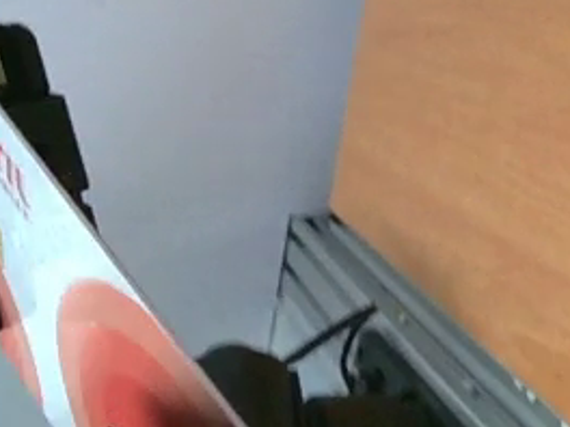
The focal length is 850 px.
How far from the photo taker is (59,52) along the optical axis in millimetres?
667

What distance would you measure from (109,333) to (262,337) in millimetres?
689

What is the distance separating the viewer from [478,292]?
445 millimetres

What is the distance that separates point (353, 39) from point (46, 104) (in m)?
0.520

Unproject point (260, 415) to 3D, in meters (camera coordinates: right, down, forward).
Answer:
(-0.011, 0.098, 0.419)

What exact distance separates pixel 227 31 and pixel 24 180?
0.606 metres

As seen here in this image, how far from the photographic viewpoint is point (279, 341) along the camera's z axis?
0.767m

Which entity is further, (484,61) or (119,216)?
(119,216)

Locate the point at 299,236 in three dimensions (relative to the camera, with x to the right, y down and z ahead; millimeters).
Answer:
(13, 19, 729)

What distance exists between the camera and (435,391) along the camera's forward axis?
1.548ft

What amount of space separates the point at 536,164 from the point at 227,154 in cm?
36.8

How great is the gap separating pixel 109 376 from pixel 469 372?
0.375 m

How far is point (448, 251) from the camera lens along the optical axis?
0.482 m

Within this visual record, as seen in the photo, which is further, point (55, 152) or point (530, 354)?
point (530, 354)

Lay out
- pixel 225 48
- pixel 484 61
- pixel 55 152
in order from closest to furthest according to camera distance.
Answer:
pixel 55 152 → pixel 484 61 → pixel 225 48

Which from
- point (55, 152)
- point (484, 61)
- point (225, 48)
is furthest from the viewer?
point (225, 48)

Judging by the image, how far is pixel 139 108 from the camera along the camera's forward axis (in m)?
0.696

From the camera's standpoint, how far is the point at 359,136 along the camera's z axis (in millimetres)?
633

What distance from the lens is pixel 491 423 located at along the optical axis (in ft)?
1.397

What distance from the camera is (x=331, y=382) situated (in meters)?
0.619

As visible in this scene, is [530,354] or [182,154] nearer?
[530,354]

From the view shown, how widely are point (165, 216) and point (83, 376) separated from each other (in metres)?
0.624

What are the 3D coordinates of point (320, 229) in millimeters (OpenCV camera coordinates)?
(31, 13, 713)
